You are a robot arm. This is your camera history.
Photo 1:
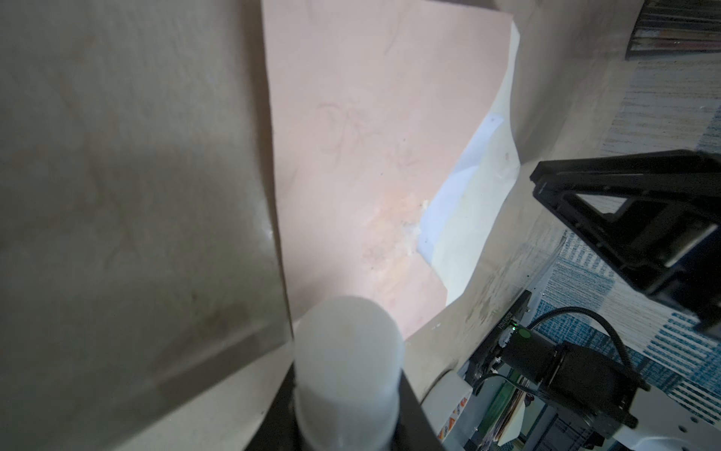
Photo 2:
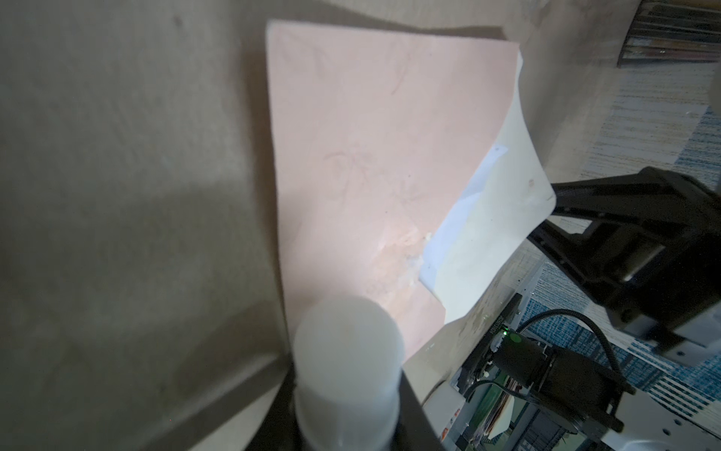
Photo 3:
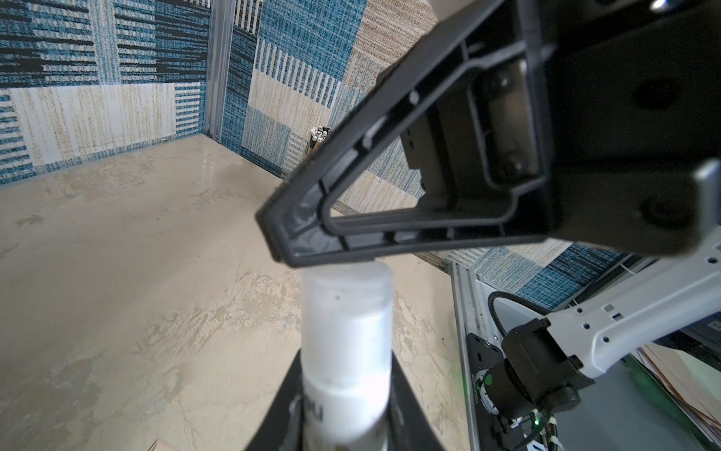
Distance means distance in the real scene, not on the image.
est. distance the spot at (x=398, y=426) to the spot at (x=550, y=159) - 8 centimeters
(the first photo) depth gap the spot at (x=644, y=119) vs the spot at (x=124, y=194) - 38 centimeters
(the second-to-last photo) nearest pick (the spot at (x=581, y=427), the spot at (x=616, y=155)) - The spot at (x=581, y=427)
